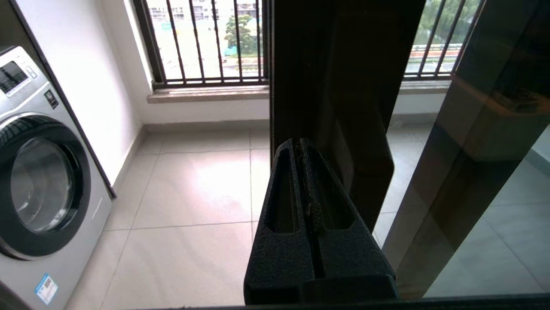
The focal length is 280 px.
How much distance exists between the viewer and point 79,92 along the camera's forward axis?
4.171 feet

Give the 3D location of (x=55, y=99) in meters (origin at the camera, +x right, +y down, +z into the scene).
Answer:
(-0.848, -0.227, 1.057)

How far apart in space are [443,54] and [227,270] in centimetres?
205.8

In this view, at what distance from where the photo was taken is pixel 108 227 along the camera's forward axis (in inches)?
54.39

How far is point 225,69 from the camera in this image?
200.7cm

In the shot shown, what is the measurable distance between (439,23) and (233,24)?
1.387 m

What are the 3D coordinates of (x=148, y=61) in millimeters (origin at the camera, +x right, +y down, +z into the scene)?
(-839, -644, 1826)

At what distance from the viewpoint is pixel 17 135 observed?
83.9cm

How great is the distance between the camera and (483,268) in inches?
48.18

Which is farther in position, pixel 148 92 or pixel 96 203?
pixel 148 92

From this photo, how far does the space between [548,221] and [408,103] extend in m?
1.038

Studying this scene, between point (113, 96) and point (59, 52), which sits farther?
point (113, 96)

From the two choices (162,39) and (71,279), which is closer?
(71,279)

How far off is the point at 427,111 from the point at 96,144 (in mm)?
2169

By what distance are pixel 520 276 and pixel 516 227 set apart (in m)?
0.281

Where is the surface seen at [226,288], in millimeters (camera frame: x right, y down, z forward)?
(-207, 551, 1172)

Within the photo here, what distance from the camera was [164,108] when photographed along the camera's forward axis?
6.227ft

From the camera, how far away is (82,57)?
131.0cm

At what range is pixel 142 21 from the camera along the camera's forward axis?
67.15 inches

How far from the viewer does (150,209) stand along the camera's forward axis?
147.3cm

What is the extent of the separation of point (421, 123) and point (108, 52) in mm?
2155
